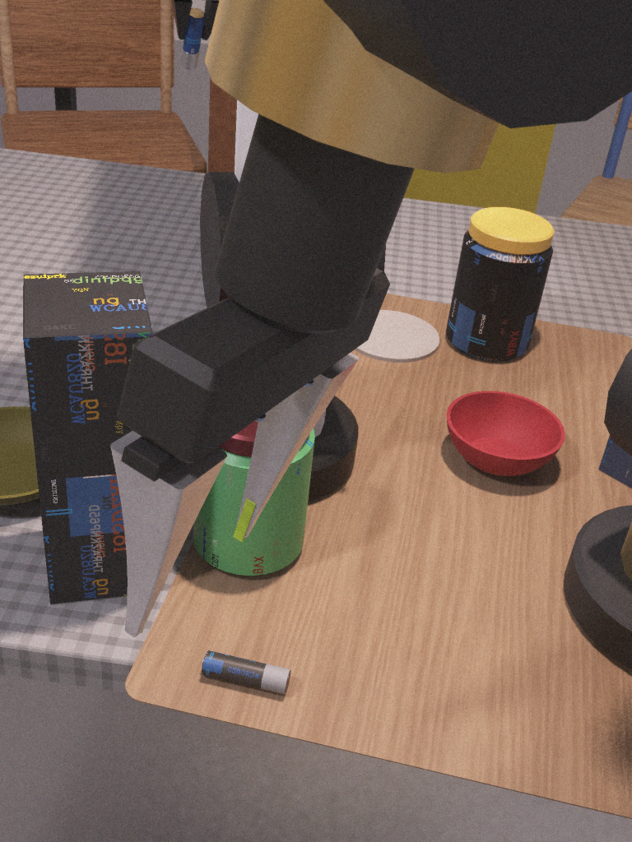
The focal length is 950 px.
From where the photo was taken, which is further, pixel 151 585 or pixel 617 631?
pixel 617 631

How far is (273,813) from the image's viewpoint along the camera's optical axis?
135.0 cm

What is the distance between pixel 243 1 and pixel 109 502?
36.7 cm

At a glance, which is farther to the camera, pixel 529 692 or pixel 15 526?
pixel 15 526

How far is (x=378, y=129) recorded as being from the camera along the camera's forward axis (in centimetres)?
23.3

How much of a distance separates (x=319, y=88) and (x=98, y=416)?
0.32 meters

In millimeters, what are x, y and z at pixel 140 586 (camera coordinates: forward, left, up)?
(319, 59, -56)

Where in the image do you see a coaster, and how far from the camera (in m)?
(400, 338), 0.893 m

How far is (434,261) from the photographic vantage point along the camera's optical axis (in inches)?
41.46

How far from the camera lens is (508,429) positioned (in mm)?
773

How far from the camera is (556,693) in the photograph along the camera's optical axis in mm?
564

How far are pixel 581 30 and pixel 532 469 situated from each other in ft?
1.72

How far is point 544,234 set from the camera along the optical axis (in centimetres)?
82.2

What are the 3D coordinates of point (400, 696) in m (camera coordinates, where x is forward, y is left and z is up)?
(0.552, -0.049, -0.161)

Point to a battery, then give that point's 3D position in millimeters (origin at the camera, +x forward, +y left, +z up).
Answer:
(192, 39), at (1017, 132, 410)

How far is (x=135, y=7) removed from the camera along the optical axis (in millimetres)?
2279

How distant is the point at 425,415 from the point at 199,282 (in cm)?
30.0

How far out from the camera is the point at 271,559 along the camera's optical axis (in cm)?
61.1

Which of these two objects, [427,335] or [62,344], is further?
[427,335]
